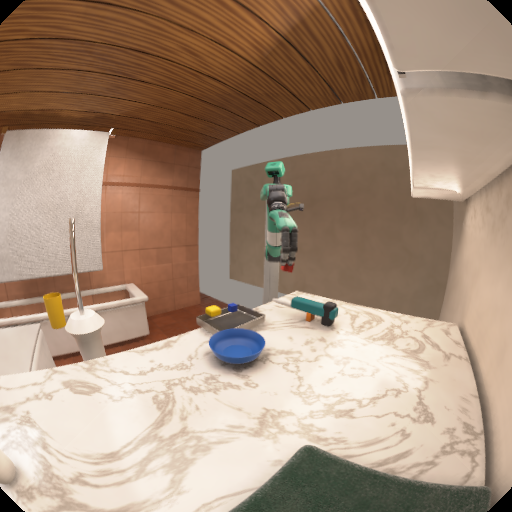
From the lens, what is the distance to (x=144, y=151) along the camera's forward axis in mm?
2345

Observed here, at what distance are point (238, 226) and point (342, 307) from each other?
13.016ft

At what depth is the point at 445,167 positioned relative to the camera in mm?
439

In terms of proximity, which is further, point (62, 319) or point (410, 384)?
point (62, 319)

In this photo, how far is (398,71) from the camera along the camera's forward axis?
16.5 cm

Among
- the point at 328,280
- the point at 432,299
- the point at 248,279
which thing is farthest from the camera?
the point at 248,279

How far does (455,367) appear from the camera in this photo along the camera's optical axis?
389 mm

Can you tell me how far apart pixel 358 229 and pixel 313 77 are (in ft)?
7.716

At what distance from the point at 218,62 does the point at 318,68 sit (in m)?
0.745

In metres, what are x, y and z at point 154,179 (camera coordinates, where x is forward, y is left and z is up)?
(2.546, 1.425, 1.074)

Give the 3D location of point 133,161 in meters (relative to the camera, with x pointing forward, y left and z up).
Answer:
(2.262, 1.649, 1.272)

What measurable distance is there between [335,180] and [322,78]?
2.102 m

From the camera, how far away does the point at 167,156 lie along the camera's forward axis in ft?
8.600

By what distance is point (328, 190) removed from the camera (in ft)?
10.629

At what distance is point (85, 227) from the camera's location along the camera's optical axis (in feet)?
5.358

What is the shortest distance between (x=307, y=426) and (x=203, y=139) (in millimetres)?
3132

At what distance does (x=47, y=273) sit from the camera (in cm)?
133.7

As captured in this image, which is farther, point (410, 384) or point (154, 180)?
point (154, 180)

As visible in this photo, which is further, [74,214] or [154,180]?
[154,180]

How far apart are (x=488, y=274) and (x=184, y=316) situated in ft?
10.491

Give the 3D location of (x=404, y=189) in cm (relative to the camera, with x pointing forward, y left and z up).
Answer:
(239.0, -216.9, 97.1)

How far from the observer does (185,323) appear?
262.5 cm

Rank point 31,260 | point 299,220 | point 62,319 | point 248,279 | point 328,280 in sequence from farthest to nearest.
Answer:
point 248,279 > point 299,220 > point 328,280 > point 31,260 > point 62,319
